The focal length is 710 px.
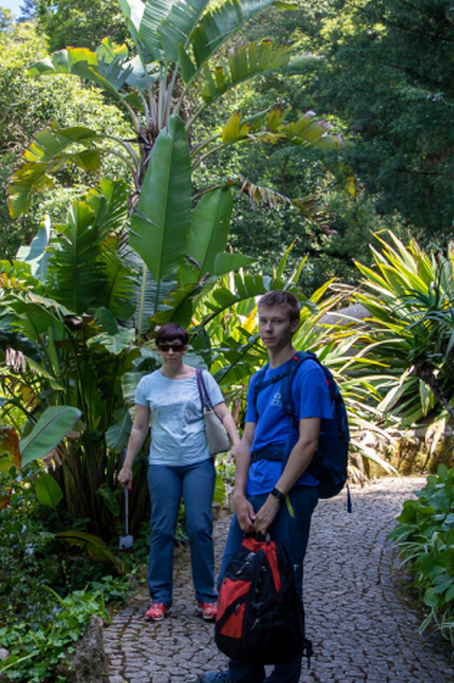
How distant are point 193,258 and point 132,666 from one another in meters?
3.13

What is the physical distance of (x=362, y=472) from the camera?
8304mm

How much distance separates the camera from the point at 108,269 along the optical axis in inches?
220

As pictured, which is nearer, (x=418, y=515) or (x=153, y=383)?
(x=153, y=383)

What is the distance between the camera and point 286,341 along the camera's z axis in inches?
126

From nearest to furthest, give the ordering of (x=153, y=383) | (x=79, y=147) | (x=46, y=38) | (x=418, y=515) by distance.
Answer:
(x=153, y=383) → (x=418, y=515) → (x=79, y=147) → (x=46, y=38)

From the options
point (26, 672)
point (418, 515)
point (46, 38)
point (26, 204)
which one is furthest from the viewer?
point (46, 38)

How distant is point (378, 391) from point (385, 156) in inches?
256

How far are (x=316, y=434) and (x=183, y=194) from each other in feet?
9.19

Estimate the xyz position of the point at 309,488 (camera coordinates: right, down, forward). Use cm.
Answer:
(35, 63, 308)

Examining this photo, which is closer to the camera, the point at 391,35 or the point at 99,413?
the point at 99,413

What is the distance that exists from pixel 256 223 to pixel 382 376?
8706mm

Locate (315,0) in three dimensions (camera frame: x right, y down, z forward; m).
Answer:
(2.71, -10.44, 21.61)

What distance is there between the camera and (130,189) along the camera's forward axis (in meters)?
6.51

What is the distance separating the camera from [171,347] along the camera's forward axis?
4244 mm

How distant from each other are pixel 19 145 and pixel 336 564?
1462 cm

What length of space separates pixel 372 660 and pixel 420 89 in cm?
869

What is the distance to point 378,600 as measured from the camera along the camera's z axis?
4787mm

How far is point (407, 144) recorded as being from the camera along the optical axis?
12.0 meters

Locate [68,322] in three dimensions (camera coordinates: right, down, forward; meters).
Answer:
(-1.14, -0.13, 5.06)

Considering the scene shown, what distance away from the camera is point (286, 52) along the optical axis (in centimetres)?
649

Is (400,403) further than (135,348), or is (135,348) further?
(400,403)

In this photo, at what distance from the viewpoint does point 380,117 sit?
14.5 m
